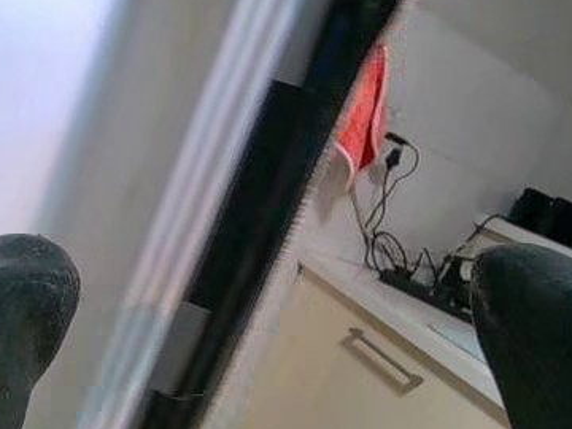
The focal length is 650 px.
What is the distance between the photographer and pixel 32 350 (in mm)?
79

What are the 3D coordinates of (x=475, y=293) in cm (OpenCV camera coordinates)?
(2.9, 1.2, 10.5)

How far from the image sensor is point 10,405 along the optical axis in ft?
0.247

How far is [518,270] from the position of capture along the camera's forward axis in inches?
3.76

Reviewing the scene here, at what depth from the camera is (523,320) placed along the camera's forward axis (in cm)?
9.2

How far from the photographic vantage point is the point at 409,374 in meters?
1.096

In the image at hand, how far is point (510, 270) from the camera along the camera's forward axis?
0.097 m

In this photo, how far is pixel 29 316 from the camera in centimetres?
7.9

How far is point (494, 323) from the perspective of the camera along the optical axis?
98mm

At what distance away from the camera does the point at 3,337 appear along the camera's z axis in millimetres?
73
